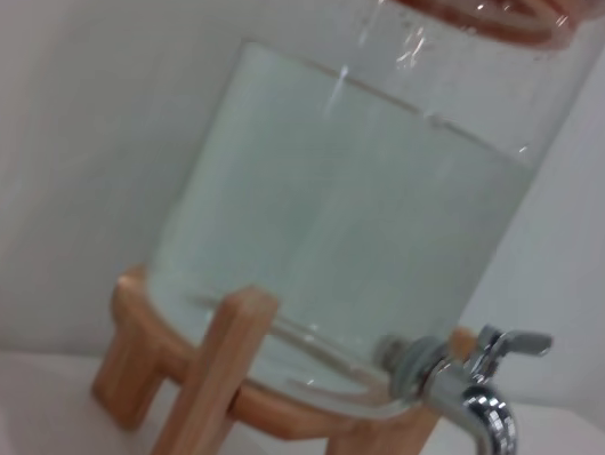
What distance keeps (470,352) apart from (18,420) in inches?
9.18

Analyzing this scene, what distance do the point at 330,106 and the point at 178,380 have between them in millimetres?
121

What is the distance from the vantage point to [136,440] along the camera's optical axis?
390mm

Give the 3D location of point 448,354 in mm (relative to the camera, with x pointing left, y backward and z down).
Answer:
(-61, -295, 54)

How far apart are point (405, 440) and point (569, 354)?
49.8 centimetres

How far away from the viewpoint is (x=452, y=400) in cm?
28.2

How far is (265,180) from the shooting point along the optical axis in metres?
0.284

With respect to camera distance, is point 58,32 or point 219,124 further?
point 58,32

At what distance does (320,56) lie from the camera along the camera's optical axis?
271mm

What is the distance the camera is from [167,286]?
311mm

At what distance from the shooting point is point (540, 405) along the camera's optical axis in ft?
2.710

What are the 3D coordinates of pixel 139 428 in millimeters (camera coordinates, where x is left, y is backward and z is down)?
(95, -403, 118)

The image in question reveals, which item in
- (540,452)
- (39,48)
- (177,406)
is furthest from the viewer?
(540,452)

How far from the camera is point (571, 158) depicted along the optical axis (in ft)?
2.142

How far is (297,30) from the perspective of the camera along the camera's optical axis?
0.277m

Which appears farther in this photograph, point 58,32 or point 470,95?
point 58,32

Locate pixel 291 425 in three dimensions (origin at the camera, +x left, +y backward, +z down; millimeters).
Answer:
(4, -266, 76)

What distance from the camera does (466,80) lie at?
269mm

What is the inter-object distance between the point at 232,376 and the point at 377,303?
0.238 feet

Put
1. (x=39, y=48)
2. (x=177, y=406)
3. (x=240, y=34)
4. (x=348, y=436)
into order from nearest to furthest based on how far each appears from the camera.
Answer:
(x=177, y=406) < (x=348, y=436) < (x=39, y=48) < (x=240, y=34)

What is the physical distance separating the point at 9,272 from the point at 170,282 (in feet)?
0.476

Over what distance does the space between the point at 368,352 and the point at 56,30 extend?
0.758ft
